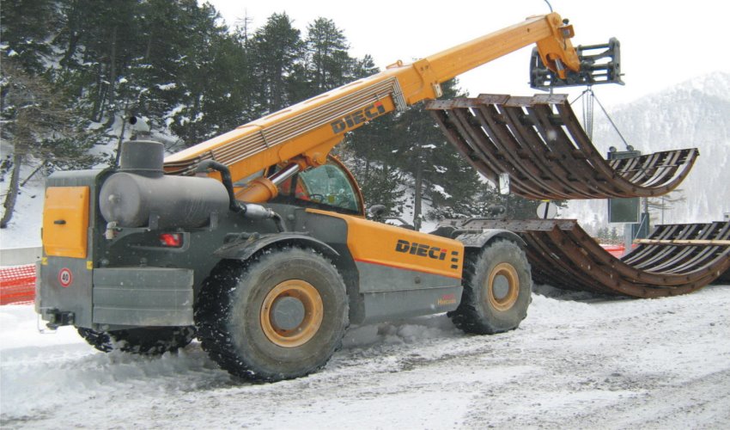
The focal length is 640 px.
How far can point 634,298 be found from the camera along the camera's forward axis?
34.1ft

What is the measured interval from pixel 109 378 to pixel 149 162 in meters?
1.80

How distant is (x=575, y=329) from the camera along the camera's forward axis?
742cm

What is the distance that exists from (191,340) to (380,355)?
2024mm

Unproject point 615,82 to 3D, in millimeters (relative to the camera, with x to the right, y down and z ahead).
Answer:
(4046, -2130, 10359)

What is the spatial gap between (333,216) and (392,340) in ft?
5.34

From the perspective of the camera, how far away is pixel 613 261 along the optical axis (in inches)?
387

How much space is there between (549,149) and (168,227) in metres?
6.50

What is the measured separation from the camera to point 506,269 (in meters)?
7.49

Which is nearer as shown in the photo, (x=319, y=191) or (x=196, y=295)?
(x=196, y=295)

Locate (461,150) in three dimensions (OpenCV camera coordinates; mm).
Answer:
(1551, -1027, 10289)

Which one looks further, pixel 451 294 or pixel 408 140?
pixel 408 140

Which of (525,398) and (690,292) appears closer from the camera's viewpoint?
(525,398)

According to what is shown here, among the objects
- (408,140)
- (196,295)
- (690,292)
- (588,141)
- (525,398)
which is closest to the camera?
(525,398)

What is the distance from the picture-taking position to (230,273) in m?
4.94

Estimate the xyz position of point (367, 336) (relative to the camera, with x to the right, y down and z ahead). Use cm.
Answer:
(2, 129, 682)

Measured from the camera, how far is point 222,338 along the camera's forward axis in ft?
15.7

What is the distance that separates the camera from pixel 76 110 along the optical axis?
84.2 feet

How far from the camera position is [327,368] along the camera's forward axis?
18.1 feet

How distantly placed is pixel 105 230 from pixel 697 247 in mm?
10992

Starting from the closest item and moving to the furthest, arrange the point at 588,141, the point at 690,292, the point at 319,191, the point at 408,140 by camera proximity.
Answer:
1. the point at 319,191
2. the point at 588,141
3. the point at 690,292
4. the point at 408,140

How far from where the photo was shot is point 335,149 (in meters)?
29.5

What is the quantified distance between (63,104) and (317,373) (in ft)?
77.2
